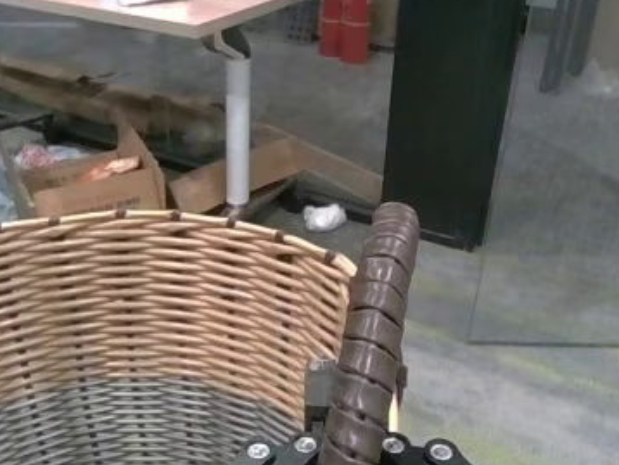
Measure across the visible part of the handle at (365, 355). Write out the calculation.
Physical size ≈ 1.3 cm
Edges: (340, 351), (401, 362)
Size in the image = √((401 − 340)² + (362 − 351)²) = 62 px
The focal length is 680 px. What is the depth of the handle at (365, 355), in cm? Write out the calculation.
Depth = focal length × physical size / size in the image = 680 × 1.3 / 62 = 14.3 cm
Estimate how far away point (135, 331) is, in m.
0.431
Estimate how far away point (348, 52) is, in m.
1.929
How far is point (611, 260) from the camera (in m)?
1.456
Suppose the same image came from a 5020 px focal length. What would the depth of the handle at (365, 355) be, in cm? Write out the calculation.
Depth = focal length × physical size / size in the image = 5020 × 1.3 / 62 = 105.3 cm
